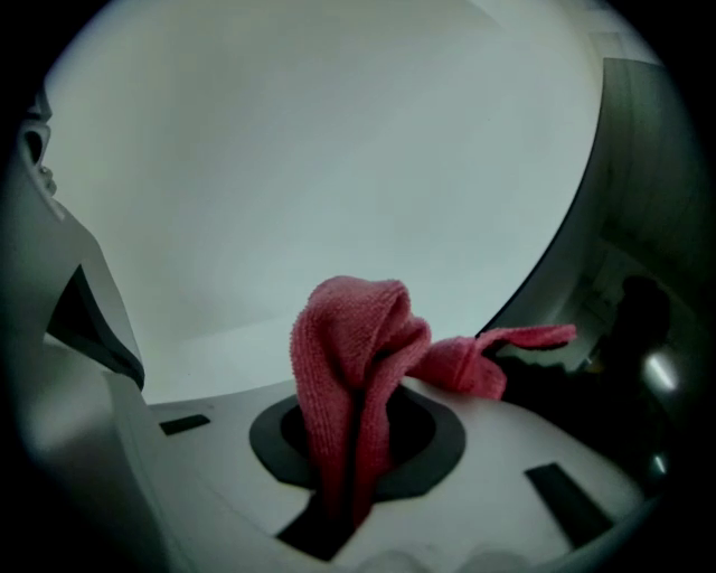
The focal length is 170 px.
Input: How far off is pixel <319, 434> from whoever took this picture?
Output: 5.9 cm
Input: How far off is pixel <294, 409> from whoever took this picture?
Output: 6.2 cm
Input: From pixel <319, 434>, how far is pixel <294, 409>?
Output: 1.6 cm
